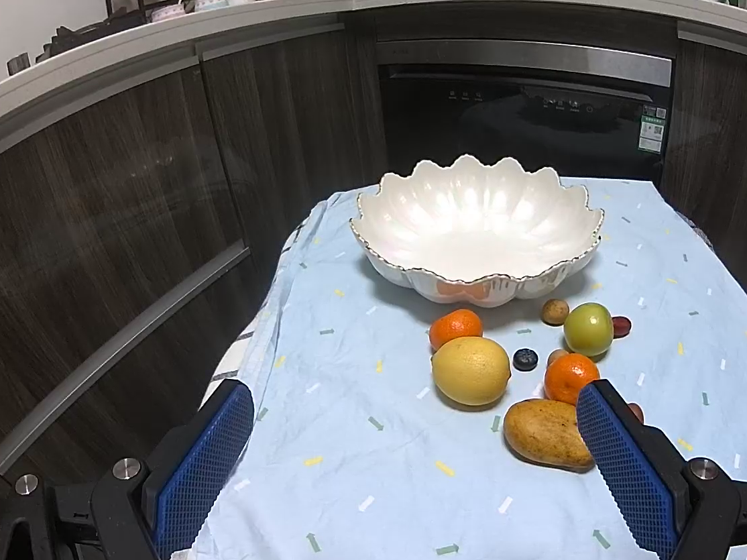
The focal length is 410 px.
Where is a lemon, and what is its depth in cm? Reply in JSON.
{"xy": [470, 367], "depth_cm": 29.2}
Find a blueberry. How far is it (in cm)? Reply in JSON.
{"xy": [526, 361], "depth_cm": 33.8}
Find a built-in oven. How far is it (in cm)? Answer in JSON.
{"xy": [578, 109], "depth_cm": 65.4}
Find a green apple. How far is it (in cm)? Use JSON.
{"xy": [589, 327], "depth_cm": 32.5}
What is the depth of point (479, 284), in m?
0.349
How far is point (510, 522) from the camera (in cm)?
22.8
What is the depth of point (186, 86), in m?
0.485
